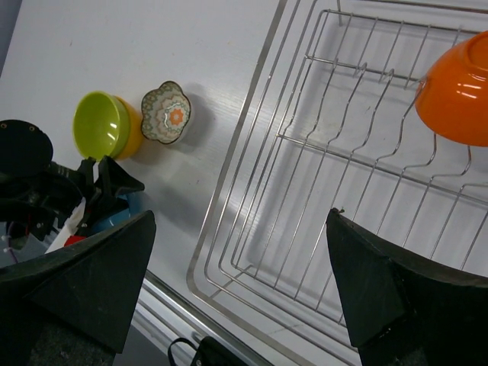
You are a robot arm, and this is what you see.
* **the rack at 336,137 depth along approach from fingertips (centimetres):** 21.1
* **the orange bowl at 451,103 depth along approach from fingertips (centimetres):** 14.5
* **the floral scalloped dish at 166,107 depth along approach from fingertips (centimetres):** 33.4
* **the rack offset left or right of the jaws (centimetres; positive means right):** 11.5
* **the orange bowl at 451,103 L-R distance from jaws (centimetres; use signs: + is right):** 18.6
